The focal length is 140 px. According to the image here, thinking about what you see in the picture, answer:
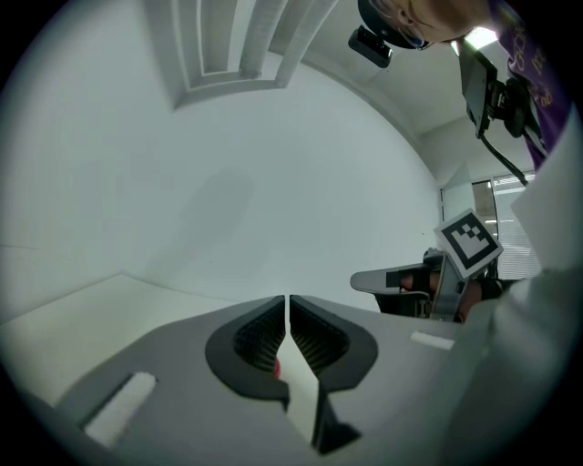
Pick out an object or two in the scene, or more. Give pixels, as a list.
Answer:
- apple (277, 368)

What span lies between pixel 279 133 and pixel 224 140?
11.08 inches

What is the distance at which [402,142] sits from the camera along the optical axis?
3.810 ft

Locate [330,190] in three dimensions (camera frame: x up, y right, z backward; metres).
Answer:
(0.223, 0.211, -0.721)

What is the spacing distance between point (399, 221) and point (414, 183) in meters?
0.670

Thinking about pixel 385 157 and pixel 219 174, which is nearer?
pixel 219 174

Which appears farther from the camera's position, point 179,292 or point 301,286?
point 301,286

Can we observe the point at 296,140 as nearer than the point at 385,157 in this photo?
Yes

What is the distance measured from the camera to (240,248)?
553 mm

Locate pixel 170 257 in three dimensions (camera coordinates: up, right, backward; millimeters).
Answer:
(-105, -492, -449)

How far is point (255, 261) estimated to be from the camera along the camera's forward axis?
0.572m

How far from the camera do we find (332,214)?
72.0 centimetres

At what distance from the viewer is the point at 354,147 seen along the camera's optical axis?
0.822 metres

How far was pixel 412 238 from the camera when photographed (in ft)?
3.462

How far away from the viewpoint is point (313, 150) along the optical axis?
699 mm

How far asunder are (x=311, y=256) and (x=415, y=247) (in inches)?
47.75

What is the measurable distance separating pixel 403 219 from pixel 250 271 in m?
1.246

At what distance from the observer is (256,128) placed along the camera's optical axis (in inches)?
23.32
